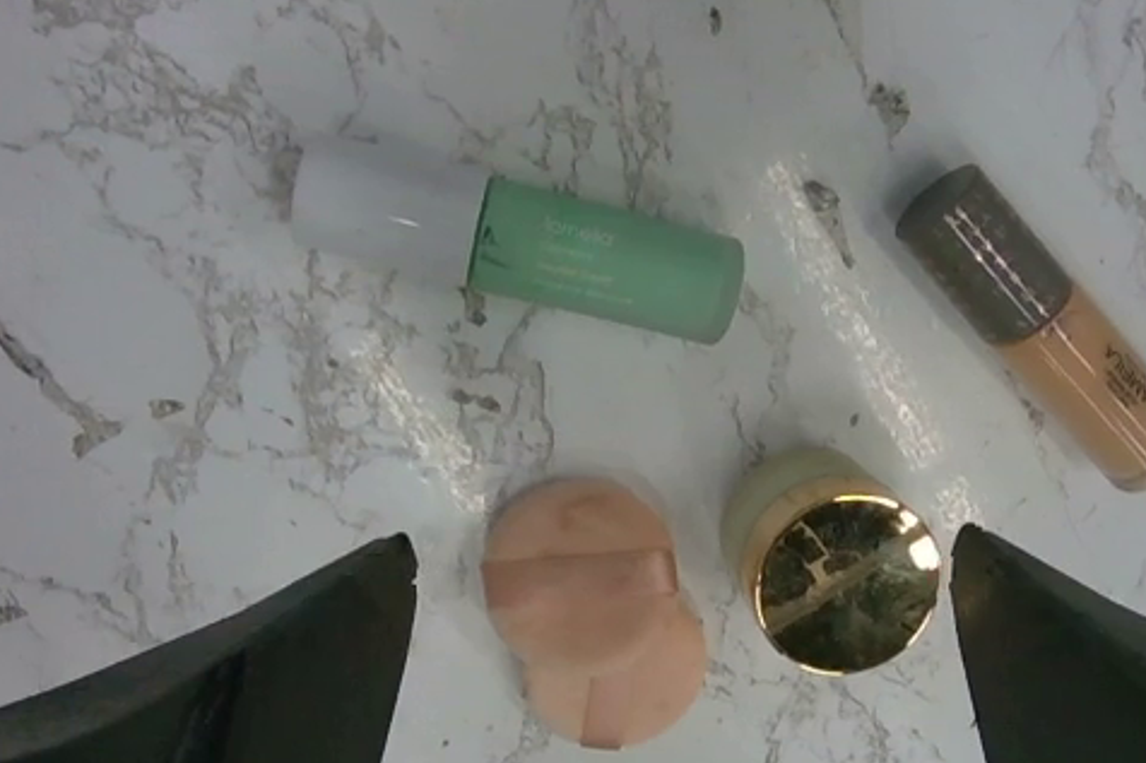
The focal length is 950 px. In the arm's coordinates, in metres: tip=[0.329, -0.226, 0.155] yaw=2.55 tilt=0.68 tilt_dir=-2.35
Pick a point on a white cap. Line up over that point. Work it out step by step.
White cap: at (391, 208)
Spot straight below the gripper: (612, 396)
Error right in the image ≈ -0.058 m
Error up in the image ≈ 0.055 m
Image right, in the arm's axes = (cos(yaw), sin(yaw)) = (cos(2.55), sin(2.55)) = (-0.830, 0.558)
Image up, in the arm's axes = (-sin(yaw), cos(yaw)) = (-0.558, -0.830)
Move = error right × image right + error up × image up = -0.058 × (-0.830, 0.558) + 0.055 × (-0.558, -0.830) = (0.017, -0.078) m
Goal = tip + move = (0.329, -0.226) + (0.017, -0.078) = (0.346, -0.304) m
Length of the move = √(0.017² + (-0.078)²) = 0.080 m
Lined up already (within 0.02 m)? 0.080 ≥ 0.02, so no
